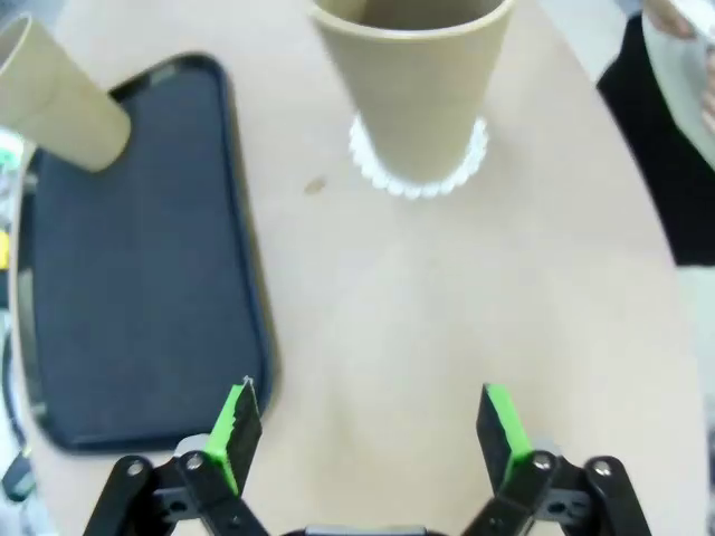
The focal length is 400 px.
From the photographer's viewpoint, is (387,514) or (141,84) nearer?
(387,514)

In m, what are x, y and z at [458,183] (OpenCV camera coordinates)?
(0.067, -0.067, 0.265)

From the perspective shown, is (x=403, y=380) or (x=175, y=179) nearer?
(x=403, y=380)

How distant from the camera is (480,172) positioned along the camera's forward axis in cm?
26.4

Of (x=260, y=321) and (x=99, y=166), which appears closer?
(x=260, y=321)

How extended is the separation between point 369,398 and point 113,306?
21.7 cm

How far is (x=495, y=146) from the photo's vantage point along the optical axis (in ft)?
0.872

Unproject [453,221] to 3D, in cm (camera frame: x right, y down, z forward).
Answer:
(6.1, -4.0, 26.1)

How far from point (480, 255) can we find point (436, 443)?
0.125m

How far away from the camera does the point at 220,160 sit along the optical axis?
29.4cm

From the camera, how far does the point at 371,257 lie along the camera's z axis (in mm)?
265

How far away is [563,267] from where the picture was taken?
0.246 metres

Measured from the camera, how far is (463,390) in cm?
24.4

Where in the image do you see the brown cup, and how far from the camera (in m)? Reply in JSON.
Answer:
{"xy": [412, 91], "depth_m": 0.148}

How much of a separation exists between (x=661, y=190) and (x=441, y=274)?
368 millimetres

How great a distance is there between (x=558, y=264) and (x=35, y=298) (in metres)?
0.455

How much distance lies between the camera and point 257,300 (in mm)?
258

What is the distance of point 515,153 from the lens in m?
0.263
